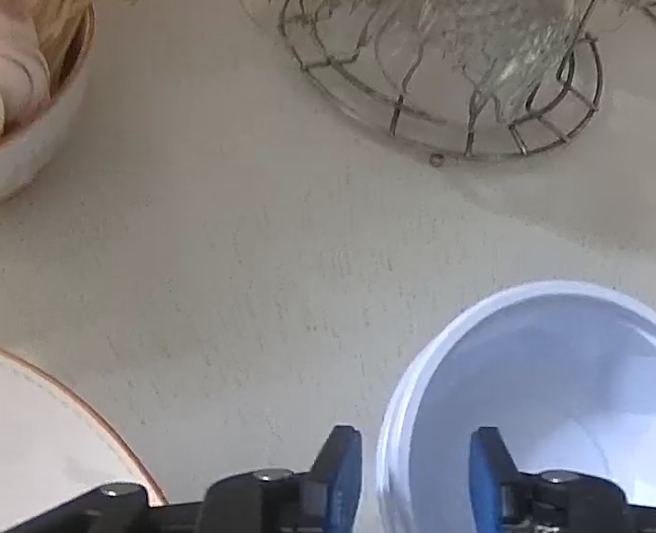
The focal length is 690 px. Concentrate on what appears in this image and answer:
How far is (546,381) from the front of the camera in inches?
8.07

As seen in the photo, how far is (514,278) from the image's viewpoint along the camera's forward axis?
0.921 ft

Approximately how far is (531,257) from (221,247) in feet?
0.41

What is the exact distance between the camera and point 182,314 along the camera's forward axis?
25.2 cm

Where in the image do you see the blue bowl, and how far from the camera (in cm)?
[568, 406], 20.8 cm

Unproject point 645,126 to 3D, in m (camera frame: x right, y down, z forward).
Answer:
(0.163, -0.074, 0.339)

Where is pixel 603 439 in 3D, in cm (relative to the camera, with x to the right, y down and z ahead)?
(8.6, 5.5, 20.8)

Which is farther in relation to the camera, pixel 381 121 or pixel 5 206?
pixel 381 121

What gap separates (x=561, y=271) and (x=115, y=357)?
18.1 centimetres

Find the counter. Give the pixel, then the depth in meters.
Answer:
(252, 257), 0.267 meters

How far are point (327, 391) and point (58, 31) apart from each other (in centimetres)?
15.5

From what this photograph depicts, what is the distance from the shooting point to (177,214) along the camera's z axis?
0.27m

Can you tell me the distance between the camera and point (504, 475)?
11.2 centimetres

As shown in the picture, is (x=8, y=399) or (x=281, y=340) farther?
(x=281, y=340)

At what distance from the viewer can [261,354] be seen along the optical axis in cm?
25.0

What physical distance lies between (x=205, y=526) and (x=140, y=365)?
0.16 m

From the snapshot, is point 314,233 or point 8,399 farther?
point 314,233

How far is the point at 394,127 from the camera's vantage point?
0.30 meters

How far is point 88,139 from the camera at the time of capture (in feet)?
0.92
